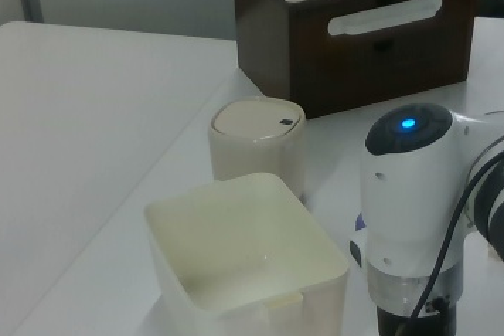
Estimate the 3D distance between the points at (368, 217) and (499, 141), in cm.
12.4
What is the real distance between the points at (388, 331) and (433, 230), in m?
0.135
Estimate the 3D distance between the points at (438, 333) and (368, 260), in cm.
10.0
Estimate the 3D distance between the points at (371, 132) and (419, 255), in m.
0.113
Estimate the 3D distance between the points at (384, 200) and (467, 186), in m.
0.078
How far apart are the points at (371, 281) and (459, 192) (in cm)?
12.1
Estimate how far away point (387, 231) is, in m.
0.723
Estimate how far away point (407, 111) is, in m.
0.714
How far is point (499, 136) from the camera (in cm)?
71.6
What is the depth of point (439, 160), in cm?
68.2
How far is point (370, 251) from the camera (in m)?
0.765
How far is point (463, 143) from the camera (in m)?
0.701
